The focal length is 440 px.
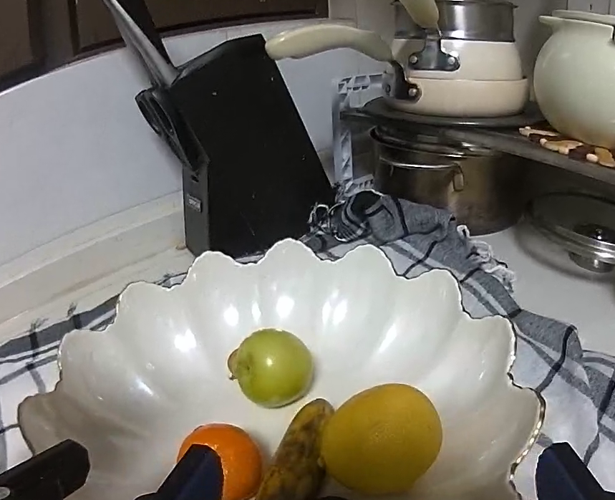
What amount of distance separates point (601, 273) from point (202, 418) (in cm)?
40.3

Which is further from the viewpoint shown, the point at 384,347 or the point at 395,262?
the point at 395,262

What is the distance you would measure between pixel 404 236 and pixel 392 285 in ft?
0.524

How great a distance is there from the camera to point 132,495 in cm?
21.7

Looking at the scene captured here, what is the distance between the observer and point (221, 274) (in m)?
0.331

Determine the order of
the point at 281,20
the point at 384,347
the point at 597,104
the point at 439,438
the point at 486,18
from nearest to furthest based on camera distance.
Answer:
the point at 439,438 < the point at 384,347 < the point at 597,104 < the point at 486,18 < the point at 281,20

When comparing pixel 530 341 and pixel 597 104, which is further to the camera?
pixel 597 104

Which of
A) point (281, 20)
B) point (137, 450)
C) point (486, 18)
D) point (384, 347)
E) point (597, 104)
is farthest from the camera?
point (281, 20)

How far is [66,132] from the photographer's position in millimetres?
433

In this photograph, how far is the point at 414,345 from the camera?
27.9cm

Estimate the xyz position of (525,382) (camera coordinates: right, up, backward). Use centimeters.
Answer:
(14.7, -8.7, -26.4)

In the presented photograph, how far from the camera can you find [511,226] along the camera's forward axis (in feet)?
1.616

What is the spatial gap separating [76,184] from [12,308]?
0.162 metres

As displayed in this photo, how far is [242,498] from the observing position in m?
0.199

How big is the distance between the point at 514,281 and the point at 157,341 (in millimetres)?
320

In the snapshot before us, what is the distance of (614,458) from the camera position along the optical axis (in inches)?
7.62

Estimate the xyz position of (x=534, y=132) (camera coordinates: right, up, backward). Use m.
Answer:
(0.217, 0.125, -0.388)

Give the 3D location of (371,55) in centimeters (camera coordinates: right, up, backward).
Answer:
(5.8, 20.0, -41.8)

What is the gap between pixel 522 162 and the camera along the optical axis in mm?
455

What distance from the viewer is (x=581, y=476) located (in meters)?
0.074

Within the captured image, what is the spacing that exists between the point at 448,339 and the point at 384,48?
302mm

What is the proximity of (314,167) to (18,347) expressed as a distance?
1.208 ft

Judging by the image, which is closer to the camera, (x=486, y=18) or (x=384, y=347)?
(x=384, y=347)
